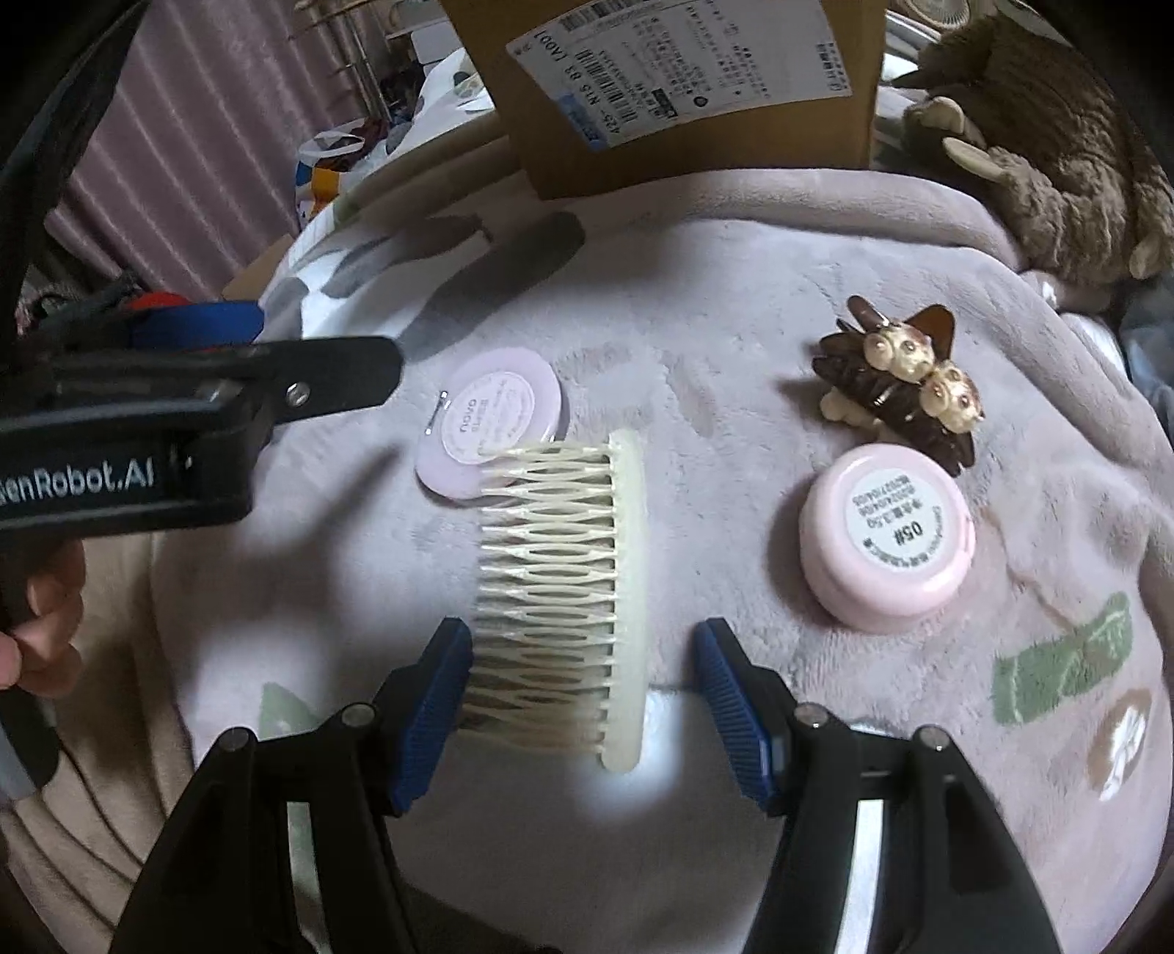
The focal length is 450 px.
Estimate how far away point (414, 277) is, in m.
0.19
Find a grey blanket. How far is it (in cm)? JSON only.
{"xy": [734, 279], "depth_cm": 15.0}
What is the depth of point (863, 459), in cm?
10.4
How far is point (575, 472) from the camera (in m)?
0.13
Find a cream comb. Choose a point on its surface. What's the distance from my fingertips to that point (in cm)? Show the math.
Where the fingertips would meet: pixel (591, 620), depth ≈ 12.9 cm
Cream comb: pixel (566, 580), depth ≈ 11.6 cm
Forward = object depth - fingertip depth = 11.6 - 12.9 = -1.3 cm
Right of the fingertips ≈ -0.7 cm
Down from the fingertips ≈ -1.5 cm
Distance = sqrt(forward^2 + right^2 + down^2) = sqrt((-1.3)^2 + (-0.7)^2 + (-1.5)^2) = 2.1 cm
